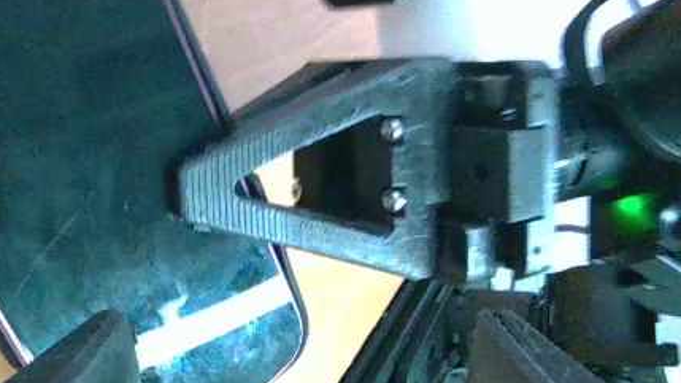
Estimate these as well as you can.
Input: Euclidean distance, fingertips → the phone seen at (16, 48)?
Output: 93 mm.
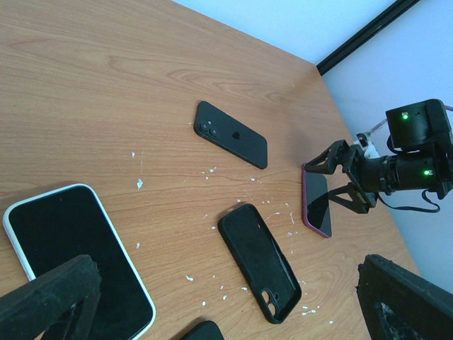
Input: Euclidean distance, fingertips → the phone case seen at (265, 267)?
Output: 303 mm.
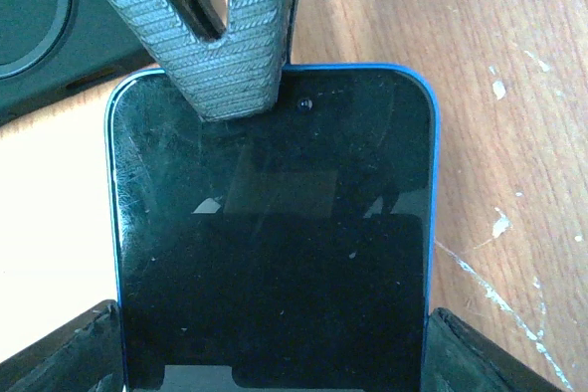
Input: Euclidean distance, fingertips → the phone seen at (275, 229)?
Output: 25 mm.
